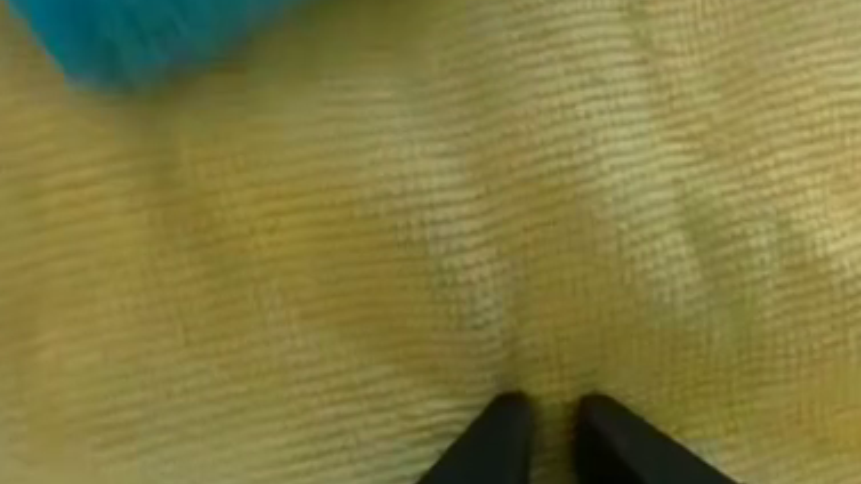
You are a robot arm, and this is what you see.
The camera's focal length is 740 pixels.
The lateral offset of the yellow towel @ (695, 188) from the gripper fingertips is 2.0 cm right.
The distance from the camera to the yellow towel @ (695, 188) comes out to 9.8 cm.
